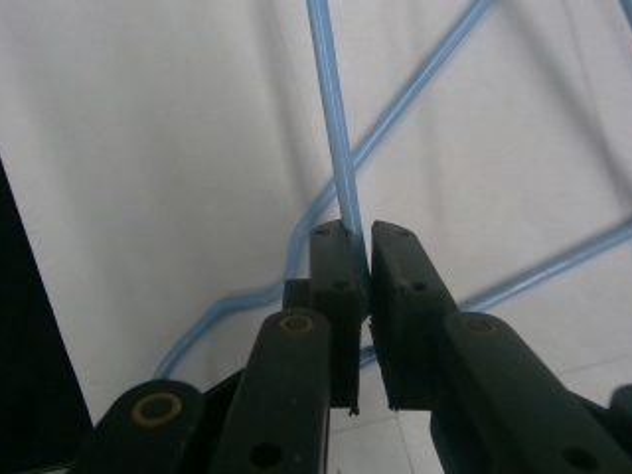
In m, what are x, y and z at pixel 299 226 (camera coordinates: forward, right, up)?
(0.150, -0.006, 0.004)

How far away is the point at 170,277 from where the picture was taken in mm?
154

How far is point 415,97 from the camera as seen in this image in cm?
14.4

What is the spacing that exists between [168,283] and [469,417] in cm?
12.0

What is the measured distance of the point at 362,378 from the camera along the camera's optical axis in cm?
15.2

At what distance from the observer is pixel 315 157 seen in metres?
0.148

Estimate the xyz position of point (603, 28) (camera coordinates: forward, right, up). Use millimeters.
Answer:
(139, 95, 69)

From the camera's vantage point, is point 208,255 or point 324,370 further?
point 208,255

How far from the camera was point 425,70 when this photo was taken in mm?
140

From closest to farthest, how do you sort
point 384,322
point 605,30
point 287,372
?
point 287,372, point 384,322, point 605,30

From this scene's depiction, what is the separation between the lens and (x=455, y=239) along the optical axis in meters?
0.147

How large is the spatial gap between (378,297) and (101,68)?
12.8 centimetres

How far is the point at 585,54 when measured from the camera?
0.140m

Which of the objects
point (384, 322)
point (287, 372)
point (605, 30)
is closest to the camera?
point (287, 372)

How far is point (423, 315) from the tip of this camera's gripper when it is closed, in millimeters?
39

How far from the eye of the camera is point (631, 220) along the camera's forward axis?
143mm

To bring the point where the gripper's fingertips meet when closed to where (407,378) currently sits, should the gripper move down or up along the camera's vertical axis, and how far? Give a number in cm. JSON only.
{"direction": "down", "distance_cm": 1.9}

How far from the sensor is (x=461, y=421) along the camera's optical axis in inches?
2.54

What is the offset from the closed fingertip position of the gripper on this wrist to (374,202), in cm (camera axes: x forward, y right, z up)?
(3.6, 1.0, 1.8)

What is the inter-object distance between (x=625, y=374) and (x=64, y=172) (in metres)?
0.210

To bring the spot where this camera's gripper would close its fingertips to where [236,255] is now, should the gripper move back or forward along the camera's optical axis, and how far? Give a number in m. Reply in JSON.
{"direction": "forward", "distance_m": 0.040}

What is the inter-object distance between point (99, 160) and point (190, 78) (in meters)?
0.044

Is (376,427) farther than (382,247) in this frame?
Yes

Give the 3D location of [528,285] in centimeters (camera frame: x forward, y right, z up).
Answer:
(14.6, 7.3, -1.7)

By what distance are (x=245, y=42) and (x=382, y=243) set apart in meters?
0.094

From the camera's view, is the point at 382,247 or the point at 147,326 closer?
the point at 382,247

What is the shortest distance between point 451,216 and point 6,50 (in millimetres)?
166
